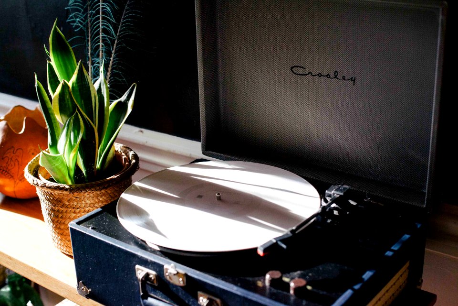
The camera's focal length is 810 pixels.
camera to the white vinyl record distance pls
That's 3.9 feet.
How long would the woven wicker basket be if I held it up to a ruler?
Around 0.6 feet long.
Width across the snake plant, please.
Something like 0.5 feet.
What size is the white vinyl record along its longest edge?
Maybe 1.0 feet.
Is the basket rim or the snake plant the larger object?
The snake plant is physically larger.
